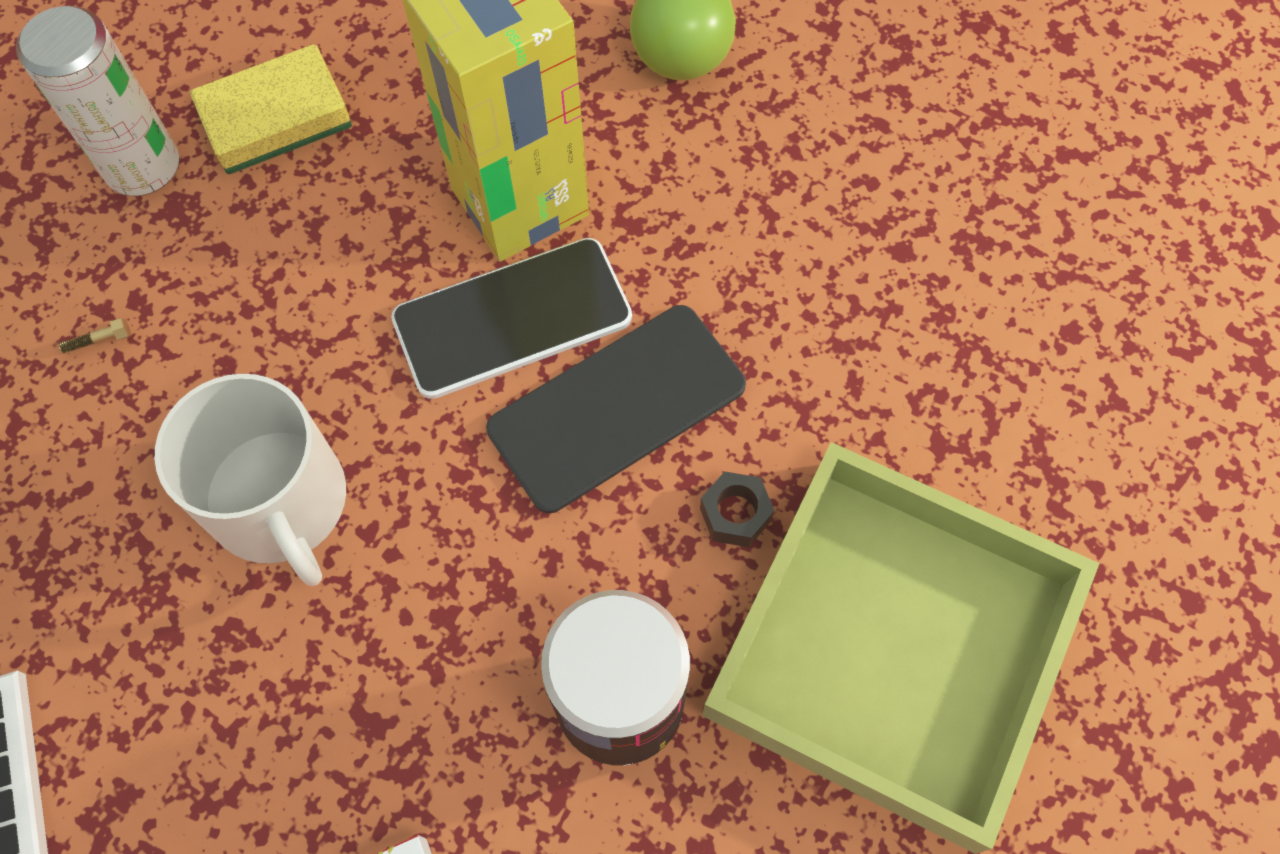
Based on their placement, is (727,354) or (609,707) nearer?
(609,707)

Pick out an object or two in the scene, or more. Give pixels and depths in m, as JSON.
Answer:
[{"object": "phone", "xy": [510, 317], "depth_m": 0.800}, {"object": "tray", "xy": [904, 647], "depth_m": 0.720}]

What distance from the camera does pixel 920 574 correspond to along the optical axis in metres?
0.74

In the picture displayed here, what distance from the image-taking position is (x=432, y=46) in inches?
26.36

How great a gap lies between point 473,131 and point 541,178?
8.4 centimetres

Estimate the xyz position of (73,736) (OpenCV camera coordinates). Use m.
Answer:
(-0.325, 0.177, 0.706)

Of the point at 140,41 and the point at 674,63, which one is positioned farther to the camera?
the point at 140,41

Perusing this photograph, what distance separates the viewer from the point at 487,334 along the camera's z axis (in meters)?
0.80

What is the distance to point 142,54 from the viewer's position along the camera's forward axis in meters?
0.90

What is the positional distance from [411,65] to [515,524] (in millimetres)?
359

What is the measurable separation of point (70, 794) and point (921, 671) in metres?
0.49

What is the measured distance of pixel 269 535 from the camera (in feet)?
2.31

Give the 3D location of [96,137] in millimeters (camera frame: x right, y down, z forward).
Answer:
(-345, -184, 782)

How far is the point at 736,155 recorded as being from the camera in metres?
0.86

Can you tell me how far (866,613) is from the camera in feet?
2.39

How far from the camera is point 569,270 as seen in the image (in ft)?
2.67

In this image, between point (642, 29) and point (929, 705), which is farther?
point (642, 29)

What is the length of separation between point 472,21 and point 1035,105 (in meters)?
0.43
